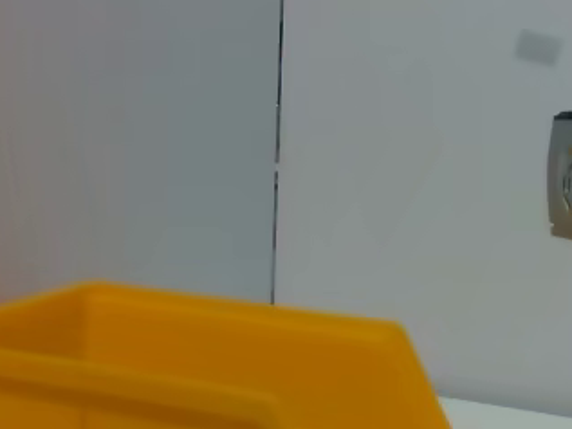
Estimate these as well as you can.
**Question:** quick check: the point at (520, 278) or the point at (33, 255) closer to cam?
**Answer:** the point at (33, 255)

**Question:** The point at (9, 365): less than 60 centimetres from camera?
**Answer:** yes

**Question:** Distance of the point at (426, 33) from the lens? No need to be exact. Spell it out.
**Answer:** eighty-one centimetres

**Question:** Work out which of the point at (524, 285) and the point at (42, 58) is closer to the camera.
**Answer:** the point at (42, 58)

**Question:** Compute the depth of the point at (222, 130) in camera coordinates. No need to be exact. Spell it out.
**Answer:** seventy-eight centimetres

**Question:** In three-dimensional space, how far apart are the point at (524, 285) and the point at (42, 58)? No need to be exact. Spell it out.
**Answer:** thirty-nine centimetres

